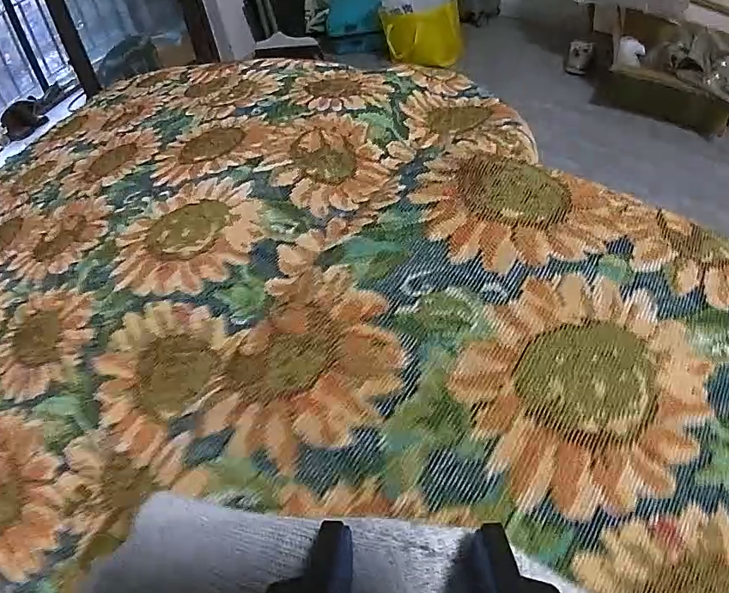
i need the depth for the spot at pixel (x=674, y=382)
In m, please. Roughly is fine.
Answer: Depth: 0.14 meters.
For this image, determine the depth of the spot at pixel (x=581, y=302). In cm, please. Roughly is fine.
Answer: It's about 16 centimeters away.
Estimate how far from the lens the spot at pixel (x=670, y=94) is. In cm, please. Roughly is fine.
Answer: Estimated at 141 centimeters.
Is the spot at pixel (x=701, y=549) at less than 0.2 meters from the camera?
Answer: yes
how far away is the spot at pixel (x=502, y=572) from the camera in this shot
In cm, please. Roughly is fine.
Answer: Close to 9 centimeters.
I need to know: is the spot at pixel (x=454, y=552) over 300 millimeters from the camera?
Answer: no
